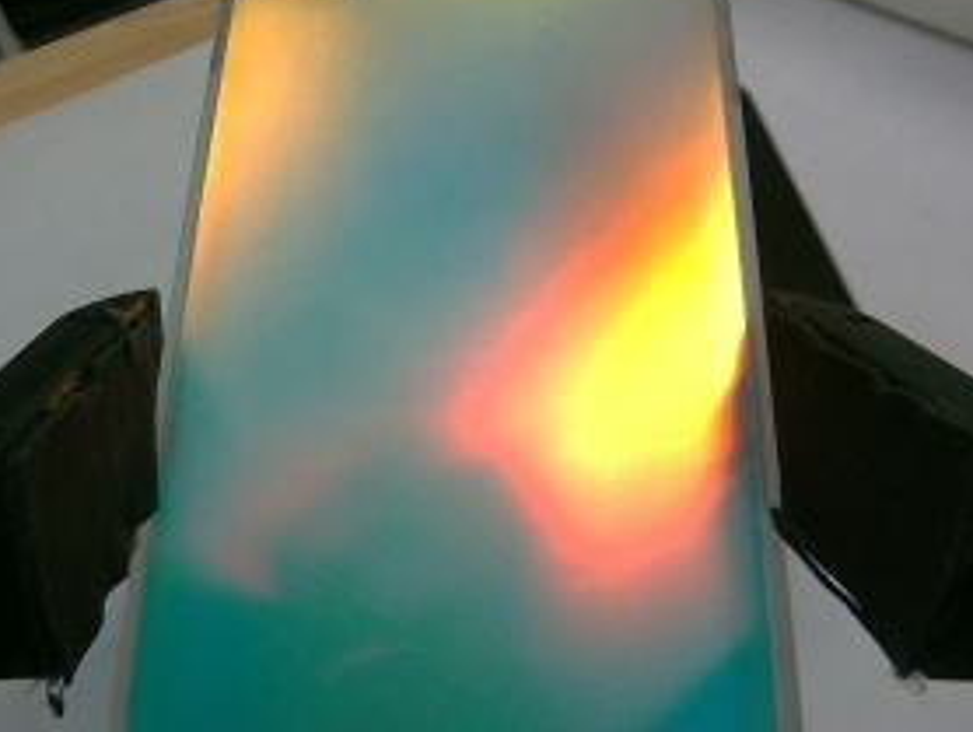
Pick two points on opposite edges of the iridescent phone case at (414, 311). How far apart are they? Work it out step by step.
Actual size ≈ 6.5 cm
Endpoints: (173, 311), (757, 311)
Size in the image = 757 - 173 = 584 px
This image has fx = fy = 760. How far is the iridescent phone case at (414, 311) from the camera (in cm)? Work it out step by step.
Distance from the camera = focal length * actual size / size in the image = 760 * 6.5 / 584 = 8.5 cm
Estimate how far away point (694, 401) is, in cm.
8.3
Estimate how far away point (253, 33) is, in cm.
9.6
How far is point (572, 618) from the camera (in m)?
0.080
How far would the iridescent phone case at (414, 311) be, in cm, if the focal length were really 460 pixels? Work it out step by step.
Distance from the camera = focal length * actual size / size in the image = 460 * 6.5 / 584 = 5.1 cm
